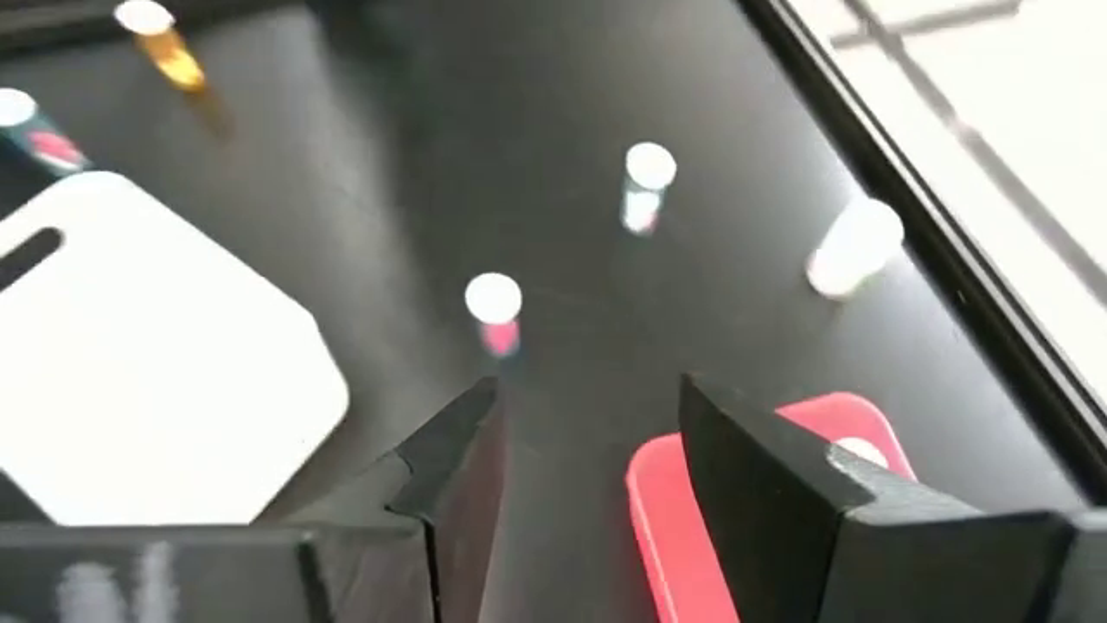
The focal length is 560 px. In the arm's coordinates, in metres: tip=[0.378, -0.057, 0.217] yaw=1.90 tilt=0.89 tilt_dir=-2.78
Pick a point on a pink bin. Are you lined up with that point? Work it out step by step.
Pink bin: at (841, 412)
Where the gripper would land, going straight down: (583, 547)
Error right in the image: about 0.122 m
Error up in the image: about 0.051 m
Image right, in the arm's axes = (cos(yaw), sin(yaw)) = (cos(1.90), sin(1.90)) = (-0.323, 0.946)
Image up, in the arm's axes = (-sin(yaw), cos(yaw)) = (-0.946, -0.323)
Move = error right * image right + error up * image up = 0.122 * (-0.323, 0.946) + 0.051 * (-0.946, -0.323) = (-0.088, 0.099) m
Goal = tip + move = (0.378, -0.057) + (-0.088, 0.099) = (0.290, 0.042) m
Distance to move = sqrt((-0.088)^2 + 0.099^2) = 0.132 m
Lined up (within 0.02 m)? 0.132 >= 0.02, so no
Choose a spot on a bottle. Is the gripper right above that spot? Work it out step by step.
Bottle: at (493, 298)
Where the gripper would land, going straight down: (583, 547)
Error right in the image: about -0.046 m
Error up in the image: about 0.116 m
Image right, in the arm's axes = (cos(yaw), sin(yaw)) = (cos(1.90), sin(1.90)) = (-0.323, 0.946)
Image up, in the arm's axes = (-sin(yaw), cos(yaw)) = (-0.946, -0.323)
Move = error right * image right + error up * image up = -0.046 * (-0.323, 0.946) + 0.116 * (-0.946, -0.323) = (-0.095, -0.081) m
Goal = tip + move = (0.378, -0.057) + (-0.095, -0.081) = (0.283, -0.138) m
Distance to move = sqrt((-0.095)^2 + (-0.081)^2) = 0.125 m
Lined up (within 0.02 m)? 0.125 >= 0.02, so no
